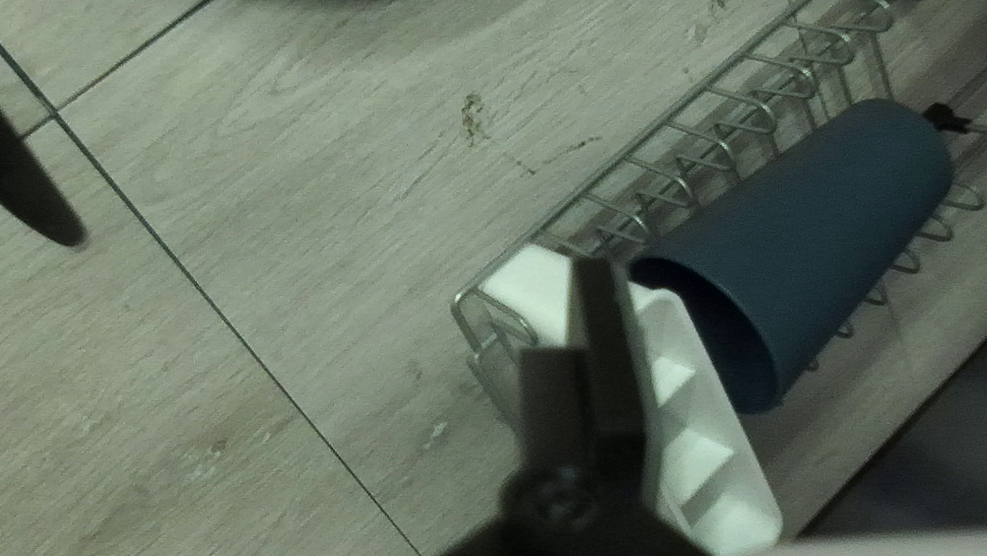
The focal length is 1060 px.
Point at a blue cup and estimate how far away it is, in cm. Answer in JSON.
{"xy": [774, 259], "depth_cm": 44.4}
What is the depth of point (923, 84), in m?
0.593
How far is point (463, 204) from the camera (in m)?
0.459
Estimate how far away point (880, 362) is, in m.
0.653
